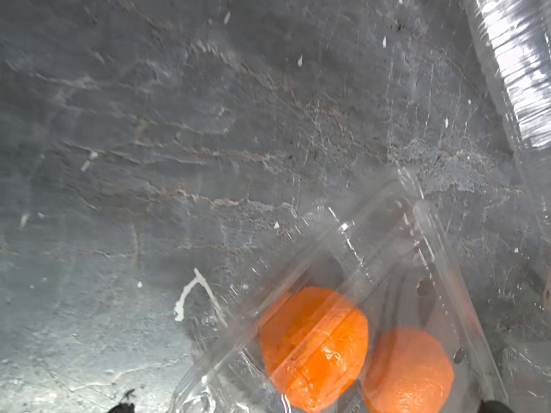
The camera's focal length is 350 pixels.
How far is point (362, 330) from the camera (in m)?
0.189
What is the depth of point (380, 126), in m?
0.210
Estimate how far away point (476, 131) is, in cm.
25.9
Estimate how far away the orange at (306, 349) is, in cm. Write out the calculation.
Actual size ≈ 5.6 cm
Opposite edges: (273, 383), (353, 304)
Size in pixels = √((353 - 273)² + (383 - 304)²) = 112 px
Depth = focal length × actual size / size in pixels = 350 × 5.6 / 112 = 17.5 cm
